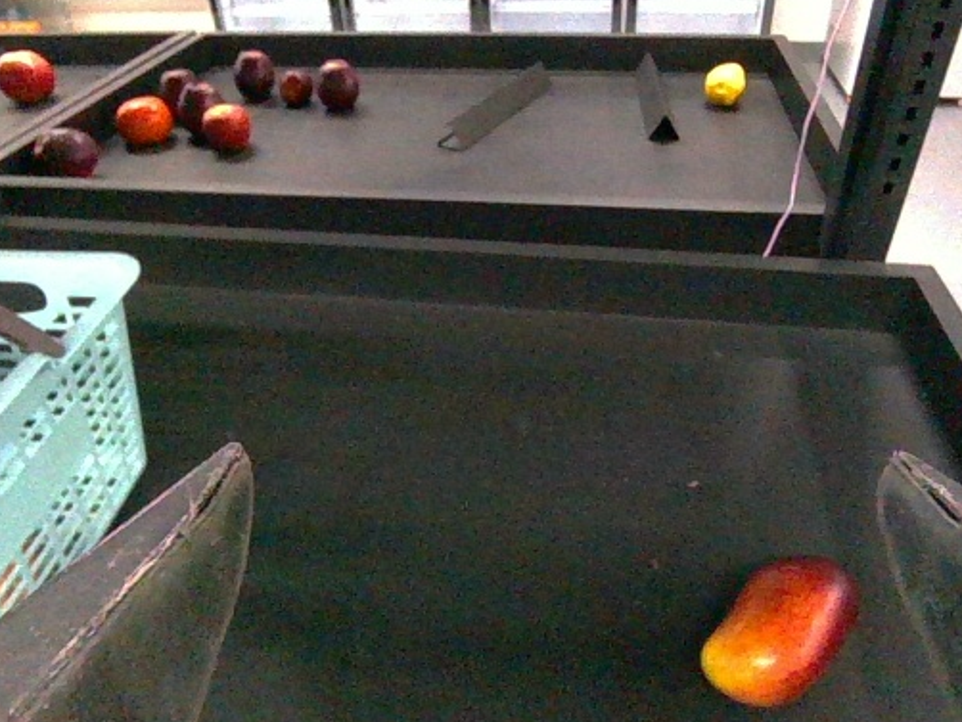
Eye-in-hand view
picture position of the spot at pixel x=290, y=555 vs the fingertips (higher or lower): Lower
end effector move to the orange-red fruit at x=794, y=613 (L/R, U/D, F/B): Right 6.6 inches; down 12.6 inches; forward 8.9 inches
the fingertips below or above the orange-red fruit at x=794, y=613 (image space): Above
